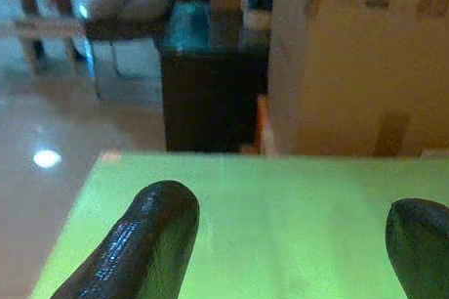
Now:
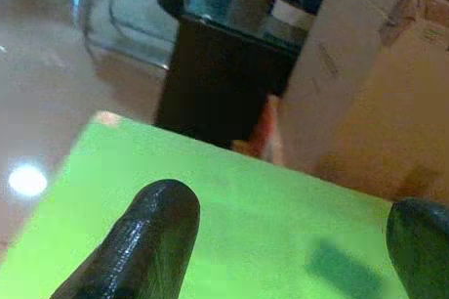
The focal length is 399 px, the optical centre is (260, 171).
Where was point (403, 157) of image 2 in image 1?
[367, 111]
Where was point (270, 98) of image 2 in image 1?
[259, 99]
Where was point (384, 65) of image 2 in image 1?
[315, 37]
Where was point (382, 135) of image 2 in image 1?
[339, 97]
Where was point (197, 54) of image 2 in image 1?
[183, 81]
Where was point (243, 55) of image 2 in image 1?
[222, 69]
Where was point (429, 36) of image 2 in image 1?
[344, 0]
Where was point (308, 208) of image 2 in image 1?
[285, 177]
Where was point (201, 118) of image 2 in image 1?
[205, 135]
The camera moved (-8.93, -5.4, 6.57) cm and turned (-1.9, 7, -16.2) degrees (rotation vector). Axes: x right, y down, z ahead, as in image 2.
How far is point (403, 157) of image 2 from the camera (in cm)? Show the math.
Same point in image 1: (367, 111)
Lens distortion: small
Corrected for the turn = (367, 111) rotated by (1.9, -7, 16.2) degrees = (331, 124)
Disparity in x = 331 - 403 = -72 px
Pixels from centre = 331 - 260 = 71 px
Depth = (focal length × move right - pixels from centre × move ahead) / disparity = (399 × (-8.93) - 71 × 6.57) / (-72) = (-3563.07 - 466.47) / (-72) = -4029.54 / (-72) = 56.0 cm
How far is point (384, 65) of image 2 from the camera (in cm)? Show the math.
Same point in image 1: (315, 37)
Lens distortion: small
Corrected for the turn = (315, 37) rotated by (1.9, -7, 16.2) degrees = (304, 38)
Disparity in x = 304 - 384 = -80 px
Pixels from centre = 304 - 260 = 44 px
Depth = (focal length × move right - pixels from centre × move ahead) / disparity = (399 × (-8.93) - 44 × 6.57) / (-80) = (-3563.07 - 289.08) / (-80) = -3852.15 / (-80) = 48.2 cm
